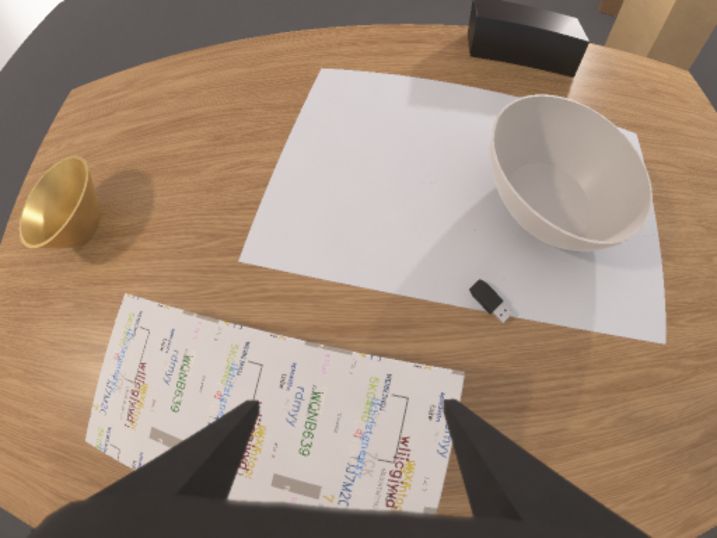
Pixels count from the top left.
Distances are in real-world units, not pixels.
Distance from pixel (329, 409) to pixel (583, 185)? roughly 12 inches
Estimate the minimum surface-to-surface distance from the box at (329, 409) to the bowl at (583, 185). roughly 5 inches
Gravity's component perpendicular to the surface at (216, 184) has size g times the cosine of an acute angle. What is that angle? roughly 0 deg
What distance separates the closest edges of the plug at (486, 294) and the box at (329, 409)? roughly 2 inches
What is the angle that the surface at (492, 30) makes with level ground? roughly 90 deg
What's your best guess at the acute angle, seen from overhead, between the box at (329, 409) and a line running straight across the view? roughly 12 deg
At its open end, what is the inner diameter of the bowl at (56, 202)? roughly 4 inches
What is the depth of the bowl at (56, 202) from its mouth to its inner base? roughly 2 inches
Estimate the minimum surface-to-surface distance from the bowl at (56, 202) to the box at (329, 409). roughly 5 inches
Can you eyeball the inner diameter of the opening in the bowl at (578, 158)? roughly 6 inches
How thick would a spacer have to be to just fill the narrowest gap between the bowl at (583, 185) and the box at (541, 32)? roughly 5 inches
